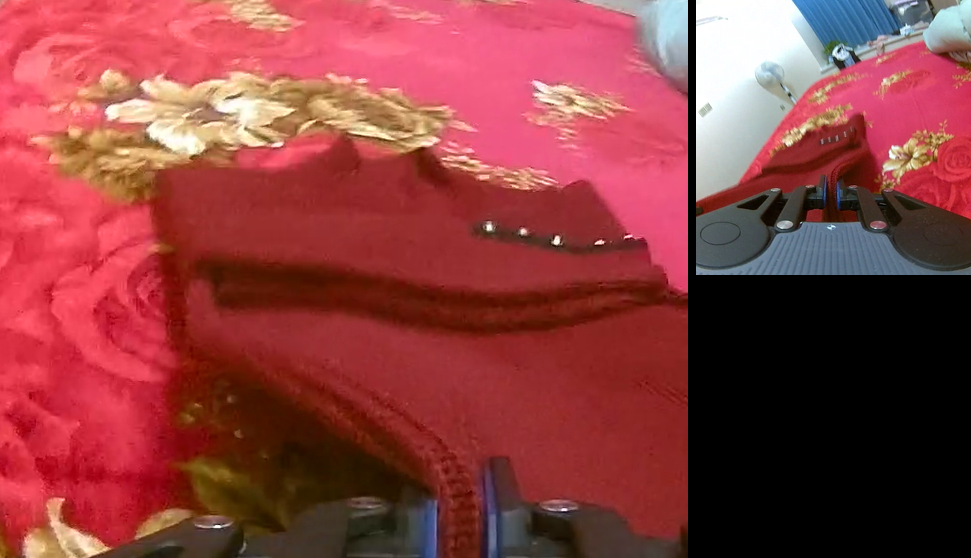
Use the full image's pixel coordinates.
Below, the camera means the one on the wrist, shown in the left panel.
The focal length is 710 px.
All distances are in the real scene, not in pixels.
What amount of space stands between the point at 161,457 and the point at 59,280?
0.585ft

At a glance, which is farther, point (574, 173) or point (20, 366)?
point (574, 173)

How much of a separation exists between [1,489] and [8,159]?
0.38 meters

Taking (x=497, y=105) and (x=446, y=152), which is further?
(x=497, y=105)

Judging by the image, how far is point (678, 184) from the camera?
971 millimetres

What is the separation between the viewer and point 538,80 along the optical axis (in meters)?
1.17

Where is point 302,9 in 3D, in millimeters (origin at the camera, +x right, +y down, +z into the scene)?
(-84, -468, 1177)

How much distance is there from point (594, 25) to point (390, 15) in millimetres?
723

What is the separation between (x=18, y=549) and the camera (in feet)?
1.11

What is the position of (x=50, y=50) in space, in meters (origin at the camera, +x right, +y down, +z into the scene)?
(-0.392, -0.295, 0.839)

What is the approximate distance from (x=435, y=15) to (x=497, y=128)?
1.695ft

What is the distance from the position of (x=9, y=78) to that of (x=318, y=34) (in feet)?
1.67

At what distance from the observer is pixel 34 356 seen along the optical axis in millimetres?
447

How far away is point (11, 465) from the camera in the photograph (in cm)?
37.4

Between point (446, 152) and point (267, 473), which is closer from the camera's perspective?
point (267, 473)

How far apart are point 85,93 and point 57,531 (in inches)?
22.06

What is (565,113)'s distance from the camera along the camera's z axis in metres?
1.08

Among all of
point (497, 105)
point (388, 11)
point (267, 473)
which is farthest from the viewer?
point (388, 11)

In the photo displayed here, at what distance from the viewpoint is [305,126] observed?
812mm

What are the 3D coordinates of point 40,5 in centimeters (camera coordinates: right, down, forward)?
(-48.2, -41.8, 97.2)

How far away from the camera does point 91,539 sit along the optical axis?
35.5cm

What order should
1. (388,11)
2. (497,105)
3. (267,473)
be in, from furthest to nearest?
(388,11), (497,105), (267,473)

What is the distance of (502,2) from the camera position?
1.61 metres
